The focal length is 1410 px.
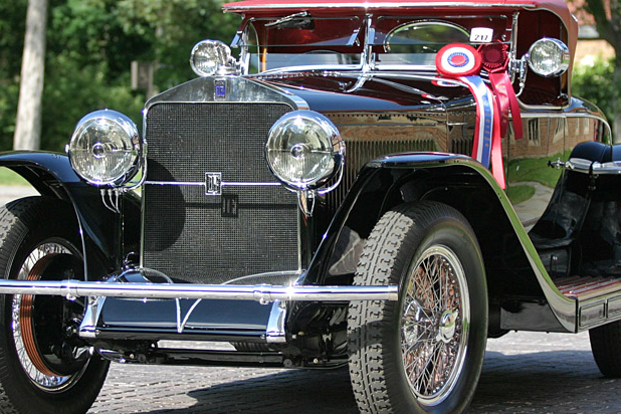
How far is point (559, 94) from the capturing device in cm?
824

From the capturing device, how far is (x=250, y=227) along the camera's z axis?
6352mm

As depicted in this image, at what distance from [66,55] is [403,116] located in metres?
39.1

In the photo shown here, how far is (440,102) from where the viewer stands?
7.00 m

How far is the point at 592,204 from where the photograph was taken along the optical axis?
8.39 m

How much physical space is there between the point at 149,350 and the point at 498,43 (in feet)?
9.50

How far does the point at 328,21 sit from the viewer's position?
7.98 meters

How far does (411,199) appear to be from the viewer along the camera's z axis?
21.1ft

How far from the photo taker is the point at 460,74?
7530 mm

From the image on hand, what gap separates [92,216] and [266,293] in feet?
4.44

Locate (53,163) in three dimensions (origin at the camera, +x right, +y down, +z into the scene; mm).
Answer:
(-1237, -211, 6814)

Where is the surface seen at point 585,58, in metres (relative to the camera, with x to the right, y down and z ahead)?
(7.64, -4.12, 38.94)

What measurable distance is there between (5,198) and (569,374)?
18963 mm

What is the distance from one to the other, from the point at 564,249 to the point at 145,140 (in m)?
2.86

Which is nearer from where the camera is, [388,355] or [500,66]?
[388,355]

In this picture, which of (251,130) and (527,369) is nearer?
(251,130)

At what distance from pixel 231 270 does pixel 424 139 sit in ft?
3.76

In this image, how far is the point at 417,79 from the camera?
7434 millimetres

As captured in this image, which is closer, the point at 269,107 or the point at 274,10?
the point at 269,107

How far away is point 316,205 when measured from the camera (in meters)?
6.33

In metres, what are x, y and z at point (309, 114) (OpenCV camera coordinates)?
(0.00, -0.40, 6.05)
